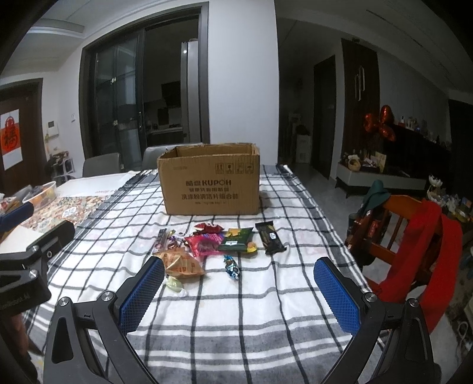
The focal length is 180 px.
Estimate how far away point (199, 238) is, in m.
0.33
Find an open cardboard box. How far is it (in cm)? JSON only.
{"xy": [211, 186], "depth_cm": 40.7}
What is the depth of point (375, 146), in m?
2.04
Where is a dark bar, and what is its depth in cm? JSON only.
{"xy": [270, 238], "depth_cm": 35.2}
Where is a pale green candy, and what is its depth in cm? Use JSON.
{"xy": [174, 285], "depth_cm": 24.8}
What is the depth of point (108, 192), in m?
0.62
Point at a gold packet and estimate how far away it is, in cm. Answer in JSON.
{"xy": [182, 264], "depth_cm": 25.9}
